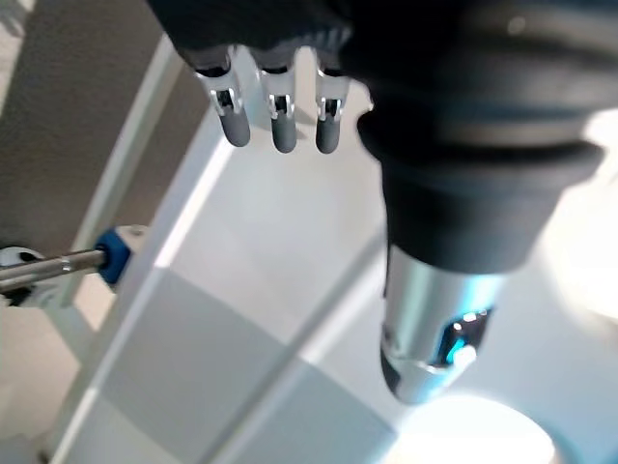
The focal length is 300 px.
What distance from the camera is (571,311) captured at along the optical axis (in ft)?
0.441

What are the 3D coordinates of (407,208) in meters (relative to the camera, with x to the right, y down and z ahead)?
(0.019, -0.008, 0.063)

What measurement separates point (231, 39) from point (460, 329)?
0.089 meters

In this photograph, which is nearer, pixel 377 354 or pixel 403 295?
pixel 403 295

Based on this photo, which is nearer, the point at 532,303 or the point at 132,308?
the point at 532,303

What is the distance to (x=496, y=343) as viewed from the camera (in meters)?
0.143

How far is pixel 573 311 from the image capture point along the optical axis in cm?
13.4

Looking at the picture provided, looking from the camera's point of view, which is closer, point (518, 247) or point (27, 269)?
point (518, 247)

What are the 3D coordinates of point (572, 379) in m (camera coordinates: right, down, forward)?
(0.113, 0.058, 0.133)

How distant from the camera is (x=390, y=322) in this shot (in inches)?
3.26

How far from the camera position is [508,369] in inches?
5.60

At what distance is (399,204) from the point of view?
2.53 inches

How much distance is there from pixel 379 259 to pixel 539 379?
0.293 feet

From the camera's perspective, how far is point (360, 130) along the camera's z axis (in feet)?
0.219

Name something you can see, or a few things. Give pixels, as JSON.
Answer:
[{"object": "white bed rail", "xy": [191, 215]}]

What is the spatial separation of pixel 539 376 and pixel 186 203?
223mm

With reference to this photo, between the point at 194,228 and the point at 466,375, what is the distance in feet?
0.618

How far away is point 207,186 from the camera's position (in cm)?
20.7
